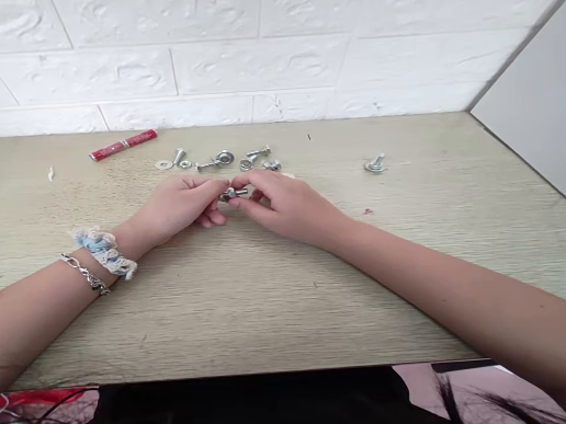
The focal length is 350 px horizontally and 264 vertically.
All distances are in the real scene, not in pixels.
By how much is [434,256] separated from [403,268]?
27 mm

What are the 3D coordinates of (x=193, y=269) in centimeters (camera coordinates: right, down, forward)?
(-8.4, 7.1, 31.3)

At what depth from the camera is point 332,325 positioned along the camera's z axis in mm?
294

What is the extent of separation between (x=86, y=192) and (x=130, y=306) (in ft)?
0.63

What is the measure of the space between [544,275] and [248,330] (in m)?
0.28

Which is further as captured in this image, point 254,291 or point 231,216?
point 231,216

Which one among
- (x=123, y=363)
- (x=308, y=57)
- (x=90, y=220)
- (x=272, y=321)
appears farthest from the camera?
(x=308, y=57)

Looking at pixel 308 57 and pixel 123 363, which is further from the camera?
pixel 308 57

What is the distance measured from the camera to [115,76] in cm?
39.4

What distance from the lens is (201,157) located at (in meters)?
0.43

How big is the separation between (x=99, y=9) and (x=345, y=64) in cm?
28.1

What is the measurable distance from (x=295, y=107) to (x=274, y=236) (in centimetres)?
26.7

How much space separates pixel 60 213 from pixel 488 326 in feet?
1.31

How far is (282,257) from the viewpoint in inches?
13.21

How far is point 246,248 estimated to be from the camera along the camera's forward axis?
0.34 m

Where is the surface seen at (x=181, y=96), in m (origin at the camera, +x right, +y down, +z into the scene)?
(-0.131, -0.193, 0.441)

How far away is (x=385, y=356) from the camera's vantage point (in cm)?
28.1

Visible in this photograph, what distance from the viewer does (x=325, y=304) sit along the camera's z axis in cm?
30.7

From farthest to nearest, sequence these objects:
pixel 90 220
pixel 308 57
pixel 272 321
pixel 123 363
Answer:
pixel 308 57
pixel 90 220
pixel 272 321
pixel 123 363

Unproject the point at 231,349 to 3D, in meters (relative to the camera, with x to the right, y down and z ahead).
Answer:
(-0.041, 0.143, 0.264)

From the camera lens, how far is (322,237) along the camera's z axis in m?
0.32

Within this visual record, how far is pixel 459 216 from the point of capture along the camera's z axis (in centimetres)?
41.1
